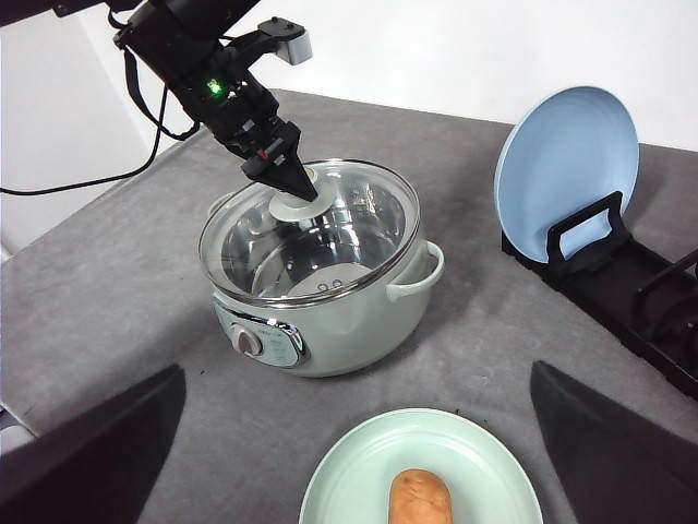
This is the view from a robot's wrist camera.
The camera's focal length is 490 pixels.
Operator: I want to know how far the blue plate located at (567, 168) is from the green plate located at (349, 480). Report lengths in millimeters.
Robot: Taking depth into account, the blue plate located at (567, 168) and the green plate located at (349, 480) are 421 millimeters apart.
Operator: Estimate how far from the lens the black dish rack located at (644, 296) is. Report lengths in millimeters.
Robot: The depth of the black dish rack located at (644, 296) is 482 millimeters.
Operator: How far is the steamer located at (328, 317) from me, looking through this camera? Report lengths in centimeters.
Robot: The depth of the steamer located at (328, 317) is 46.2 centimeters.
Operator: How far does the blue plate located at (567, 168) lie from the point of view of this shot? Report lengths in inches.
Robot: In camera coordinates, the blue plate located at (567, 168) has a depth of 22.9 inches.
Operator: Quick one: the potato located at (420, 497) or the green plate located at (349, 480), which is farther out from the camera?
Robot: Of the green plate located at (349, 480) and the potato located at (420, 497), the camera is farther from the green plate.
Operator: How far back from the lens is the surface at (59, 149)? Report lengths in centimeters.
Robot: The surface at (59, 149) is at a depth of 141.6 centimeters.
